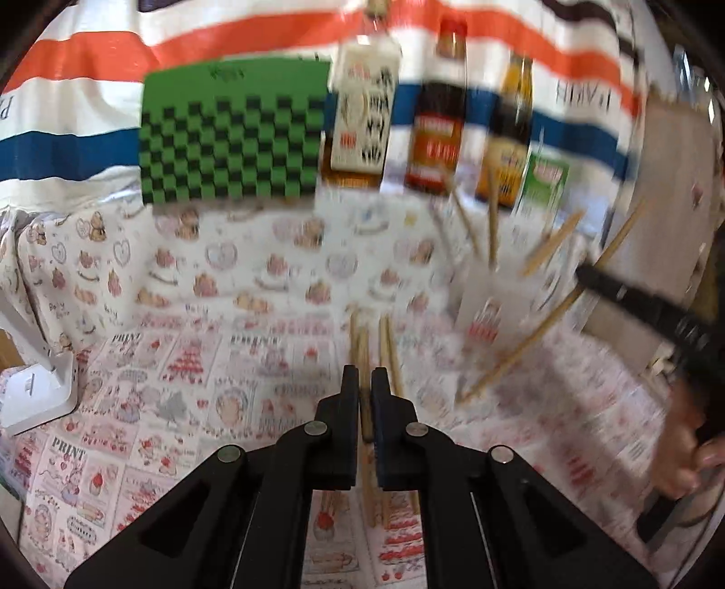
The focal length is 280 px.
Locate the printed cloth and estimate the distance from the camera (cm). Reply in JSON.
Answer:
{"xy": [190, 372], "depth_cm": 22.1}

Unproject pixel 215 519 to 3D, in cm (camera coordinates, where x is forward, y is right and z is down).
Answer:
(3.9, -3.1, 4.6)

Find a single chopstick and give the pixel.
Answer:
(364,349)

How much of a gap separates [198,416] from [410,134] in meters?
0.372

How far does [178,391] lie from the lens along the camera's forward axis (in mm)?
199

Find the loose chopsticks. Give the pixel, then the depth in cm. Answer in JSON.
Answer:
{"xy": [391, 351], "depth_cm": 28.8}

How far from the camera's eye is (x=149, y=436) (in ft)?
0.500

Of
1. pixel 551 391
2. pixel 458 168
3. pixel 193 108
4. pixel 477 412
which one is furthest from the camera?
pixel 458 168

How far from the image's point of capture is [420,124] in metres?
0.274

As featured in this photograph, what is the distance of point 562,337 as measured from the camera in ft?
1.122

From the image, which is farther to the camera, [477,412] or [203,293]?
[203,293]

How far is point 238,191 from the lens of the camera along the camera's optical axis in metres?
0.217

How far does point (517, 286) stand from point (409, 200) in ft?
0.482

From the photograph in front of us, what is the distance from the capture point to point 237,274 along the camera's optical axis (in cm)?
28.0

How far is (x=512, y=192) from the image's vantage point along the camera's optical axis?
312 millimetres

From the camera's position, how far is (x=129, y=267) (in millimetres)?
233

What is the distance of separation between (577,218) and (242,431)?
43.2cm

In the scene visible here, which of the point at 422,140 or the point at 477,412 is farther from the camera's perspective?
the point at 422,140

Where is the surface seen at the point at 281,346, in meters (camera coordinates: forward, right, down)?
(0.274, -0.081, 0.045)

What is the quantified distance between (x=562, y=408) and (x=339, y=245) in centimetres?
30.7
